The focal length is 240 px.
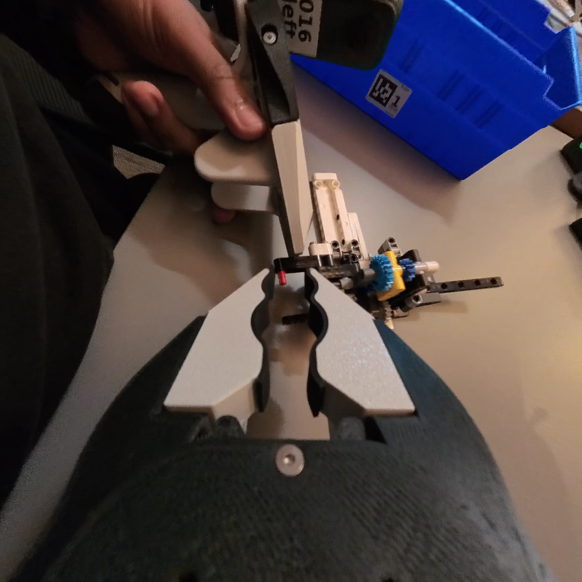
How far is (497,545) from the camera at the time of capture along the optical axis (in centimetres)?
4.0

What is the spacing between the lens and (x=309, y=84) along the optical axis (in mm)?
277

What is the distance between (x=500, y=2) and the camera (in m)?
0.299

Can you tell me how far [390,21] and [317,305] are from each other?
0.621 feet

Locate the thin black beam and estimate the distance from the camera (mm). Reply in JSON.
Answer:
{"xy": [315, 261], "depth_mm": 152}

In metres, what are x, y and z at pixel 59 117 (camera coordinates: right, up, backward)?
(-0.202, 0.152, -0.214)

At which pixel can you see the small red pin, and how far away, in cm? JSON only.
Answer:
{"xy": [282, 279], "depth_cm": 14.8}

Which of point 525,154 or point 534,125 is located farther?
point 525,154

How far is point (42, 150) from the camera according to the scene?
0.092 metres

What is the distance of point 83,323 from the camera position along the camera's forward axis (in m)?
0.128

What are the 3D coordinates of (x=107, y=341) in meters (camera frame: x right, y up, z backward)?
(-0.104, -0.029, -0.138)

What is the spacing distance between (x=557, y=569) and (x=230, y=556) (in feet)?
0.905

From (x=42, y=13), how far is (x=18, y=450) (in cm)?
20.5

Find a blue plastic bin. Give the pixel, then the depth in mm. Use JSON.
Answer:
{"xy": [456, 94], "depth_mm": 234}

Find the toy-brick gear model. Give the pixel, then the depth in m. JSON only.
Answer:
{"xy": [387, 277], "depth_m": 0.139}

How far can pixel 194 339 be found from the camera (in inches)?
3.28

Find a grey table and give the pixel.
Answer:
(441, 378)

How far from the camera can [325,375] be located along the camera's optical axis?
0.072 metres

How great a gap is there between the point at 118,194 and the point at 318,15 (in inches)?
7.02

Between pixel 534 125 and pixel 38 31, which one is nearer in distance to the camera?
pixel 38 31

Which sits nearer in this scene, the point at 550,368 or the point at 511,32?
the point at 550,368

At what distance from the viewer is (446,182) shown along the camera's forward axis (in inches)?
11.37
